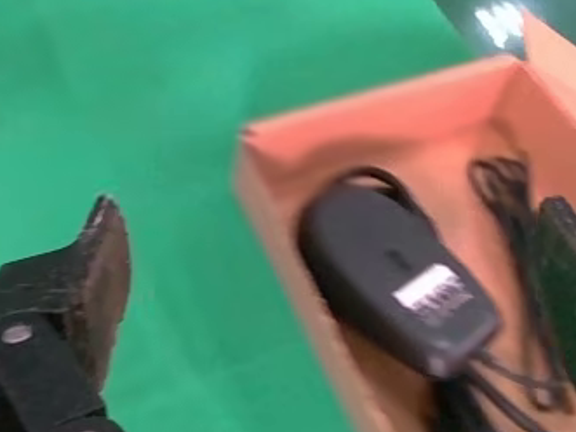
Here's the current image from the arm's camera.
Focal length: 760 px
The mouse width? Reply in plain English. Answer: Around 56 millimetres, I'd say.
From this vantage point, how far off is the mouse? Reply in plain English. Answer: I'd say 336 millimetres.
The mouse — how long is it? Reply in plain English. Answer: Around 101 millimetres long.
